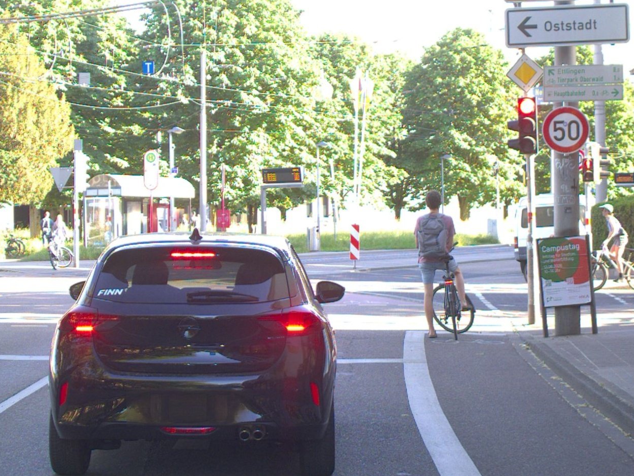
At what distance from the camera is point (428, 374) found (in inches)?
682

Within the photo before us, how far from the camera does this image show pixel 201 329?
9727 mm

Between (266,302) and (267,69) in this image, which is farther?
(267,69)

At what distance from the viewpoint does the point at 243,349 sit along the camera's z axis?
9.91 meters

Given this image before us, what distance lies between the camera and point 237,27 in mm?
78147

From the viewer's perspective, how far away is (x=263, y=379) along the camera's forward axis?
9730 mm

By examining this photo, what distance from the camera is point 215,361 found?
31.9ft

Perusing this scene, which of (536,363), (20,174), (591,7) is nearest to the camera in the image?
(536,363)

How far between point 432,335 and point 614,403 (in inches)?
339

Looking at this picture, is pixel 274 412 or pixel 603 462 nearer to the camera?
pixel 274 412

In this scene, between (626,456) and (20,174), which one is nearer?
(626,456)

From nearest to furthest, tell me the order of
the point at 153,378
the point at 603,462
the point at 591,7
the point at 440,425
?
1. the point at 153,378
2. the point at 603,462
3. the point at 440,425
4. the point at 591,7

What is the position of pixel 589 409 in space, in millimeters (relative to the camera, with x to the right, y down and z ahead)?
(2218, 1387, 14255)

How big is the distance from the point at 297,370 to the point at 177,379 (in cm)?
67

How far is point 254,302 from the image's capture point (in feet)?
32.3

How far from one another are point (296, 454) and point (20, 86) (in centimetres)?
5904

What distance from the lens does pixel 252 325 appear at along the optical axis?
9.67 m

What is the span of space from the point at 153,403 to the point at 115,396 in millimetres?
263

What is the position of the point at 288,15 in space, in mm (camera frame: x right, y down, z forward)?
(-1325, -10112, 80020)

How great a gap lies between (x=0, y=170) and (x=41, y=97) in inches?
127

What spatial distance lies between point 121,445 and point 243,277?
116cm

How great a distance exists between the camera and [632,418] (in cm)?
1307

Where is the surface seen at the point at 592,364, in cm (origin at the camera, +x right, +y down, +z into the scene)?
(272, 123, 1725)
